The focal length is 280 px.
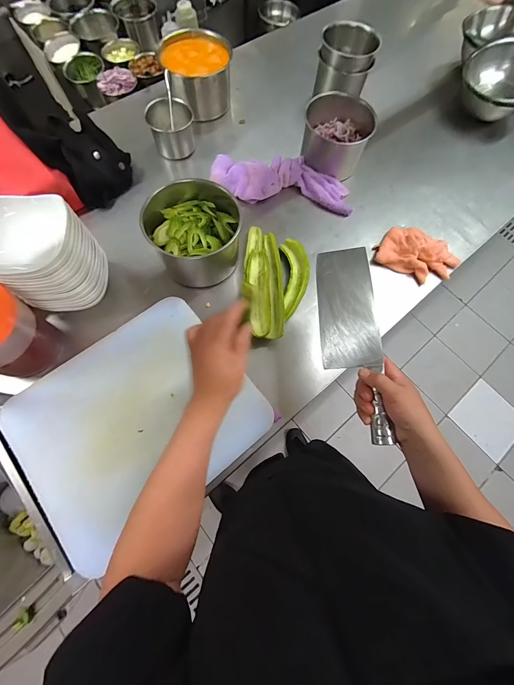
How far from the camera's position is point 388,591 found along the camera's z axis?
202 millimetres

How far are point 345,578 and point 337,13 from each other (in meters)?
1.793

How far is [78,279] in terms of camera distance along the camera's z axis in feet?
1.685

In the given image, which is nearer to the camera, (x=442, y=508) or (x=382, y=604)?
(x=382, y=604)

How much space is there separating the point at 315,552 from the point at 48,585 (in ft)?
2.196

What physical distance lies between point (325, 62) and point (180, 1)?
0.460 metres

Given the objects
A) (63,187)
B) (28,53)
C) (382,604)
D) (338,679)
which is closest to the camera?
(338,679)

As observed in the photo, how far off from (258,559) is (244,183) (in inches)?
29.30

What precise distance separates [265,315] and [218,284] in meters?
0.162

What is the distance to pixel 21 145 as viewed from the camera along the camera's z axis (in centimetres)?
60.5

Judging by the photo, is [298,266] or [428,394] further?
[428,394]

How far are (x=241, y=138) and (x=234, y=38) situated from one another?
4.655ft

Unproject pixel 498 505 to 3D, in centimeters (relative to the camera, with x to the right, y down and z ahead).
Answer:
(111.5, 75.3, 128.0)

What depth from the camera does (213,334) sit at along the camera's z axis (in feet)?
1.218

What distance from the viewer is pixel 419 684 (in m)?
0.147

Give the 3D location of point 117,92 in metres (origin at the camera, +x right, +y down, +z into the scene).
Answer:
(-0.426, -0.763, 0.845)

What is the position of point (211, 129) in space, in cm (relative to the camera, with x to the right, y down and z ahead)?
(-14.0, -65.3, 84.9)

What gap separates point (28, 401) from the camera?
0.506m

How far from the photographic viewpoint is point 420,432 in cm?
36.4

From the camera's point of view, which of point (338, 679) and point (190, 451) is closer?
point (338, 679)

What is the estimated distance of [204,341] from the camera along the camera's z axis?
1.225 feet

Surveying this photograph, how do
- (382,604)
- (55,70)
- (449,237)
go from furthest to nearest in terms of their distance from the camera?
(55,70) → (449,237) → (382,604)

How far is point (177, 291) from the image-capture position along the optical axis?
66.0cm
